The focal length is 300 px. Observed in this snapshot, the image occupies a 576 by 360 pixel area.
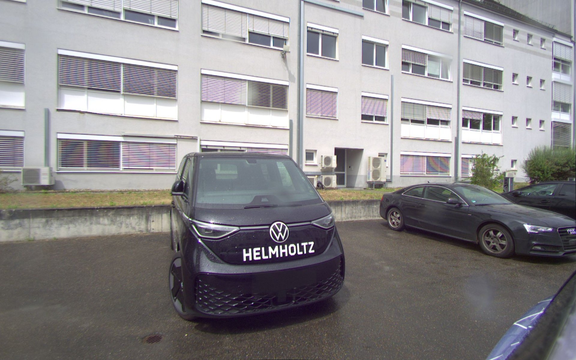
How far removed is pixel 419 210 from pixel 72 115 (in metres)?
12.6

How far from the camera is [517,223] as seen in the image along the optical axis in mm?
5536

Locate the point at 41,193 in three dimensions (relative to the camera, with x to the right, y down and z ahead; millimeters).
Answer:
(-8372, 567, 10264)

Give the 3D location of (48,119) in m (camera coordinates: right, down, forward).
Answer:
(-8.82, -2.06, 11.16)

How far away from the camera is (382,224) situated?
917cm

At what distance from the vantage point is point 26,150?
10.9 m

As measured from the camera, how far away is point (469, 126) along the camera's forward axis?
65.5ft

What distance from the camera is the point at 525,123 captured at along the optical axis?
22.0 metres

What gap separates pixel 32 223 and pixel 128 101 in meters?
7.05

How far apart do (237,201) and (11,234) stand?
6227 millimetres

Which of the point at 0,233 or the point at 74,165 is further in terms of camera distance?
the point at 74,165

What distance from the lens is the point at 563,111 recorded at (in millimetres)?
23950

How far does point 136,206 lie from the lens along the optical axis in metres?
7.40

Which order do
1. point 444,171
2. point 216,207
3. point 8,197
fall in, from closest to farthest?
point 216,207 < point 8,197 < point 444,171

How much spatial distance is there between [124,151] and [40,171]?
278cm

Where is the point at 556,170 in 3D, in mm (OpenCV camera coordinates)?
(14950, -300, 16366)

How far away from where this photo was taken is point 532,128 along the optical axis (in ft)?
73.3

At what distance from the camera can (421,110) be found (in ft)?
59.7

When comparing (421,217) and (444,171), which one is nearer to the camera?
(421,217)

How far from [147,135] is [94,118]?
198cm

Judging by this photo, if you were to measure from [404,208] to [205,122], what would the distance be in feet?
29.9

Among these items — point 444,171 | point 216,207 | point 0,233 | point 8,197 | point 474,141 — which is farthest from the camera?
point 444,171

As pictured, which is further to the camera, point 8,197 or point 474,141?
point 474,141
